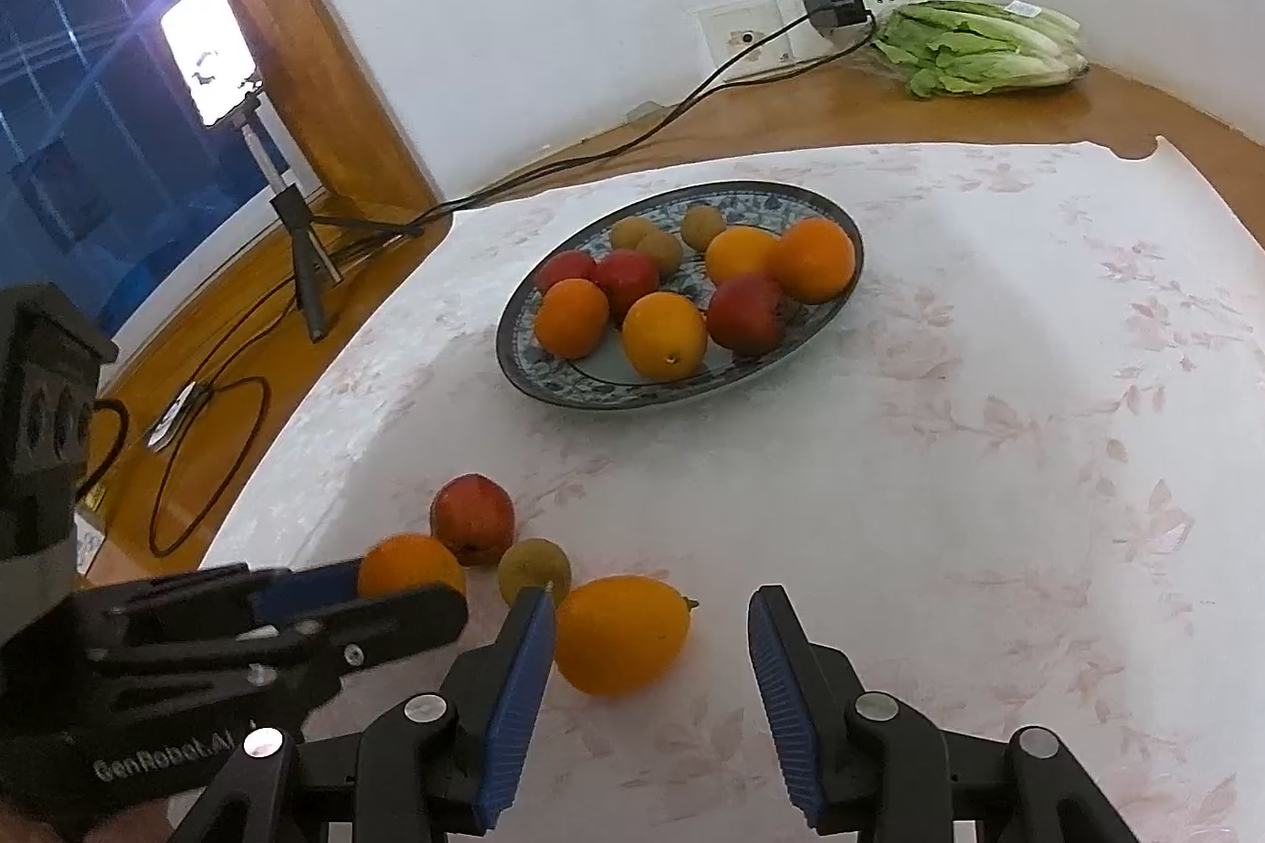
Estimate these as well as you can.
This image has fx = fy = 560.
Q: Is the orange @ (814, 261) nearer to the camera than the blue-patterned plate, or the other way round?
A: orange
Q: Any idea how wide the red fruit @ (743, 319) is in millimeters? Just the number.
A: 28
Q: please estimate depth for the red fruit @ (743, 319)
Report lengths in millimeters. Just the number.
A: 195
